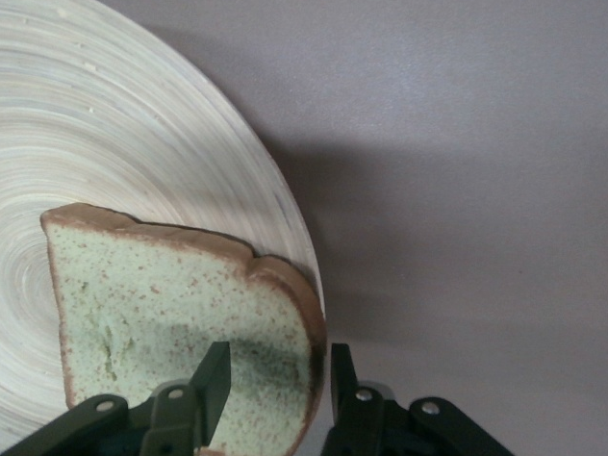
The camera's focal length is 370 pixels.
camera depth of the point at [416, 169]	7.3 inches
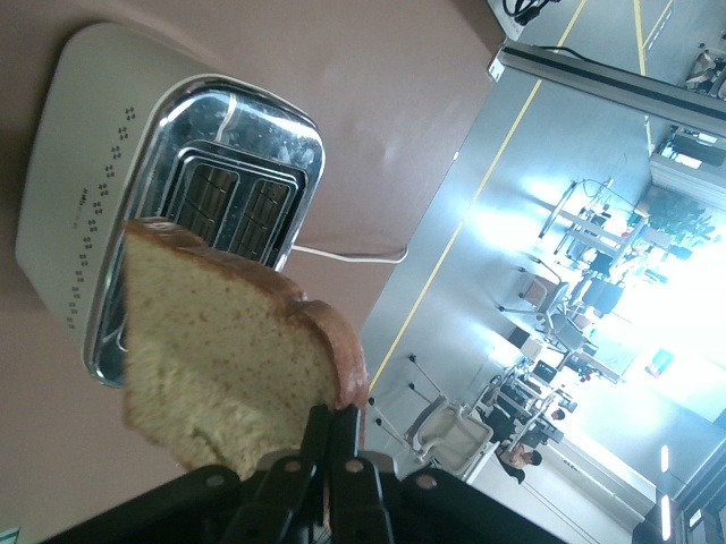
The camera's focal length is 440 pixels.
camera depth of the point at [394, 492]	4.4 inches
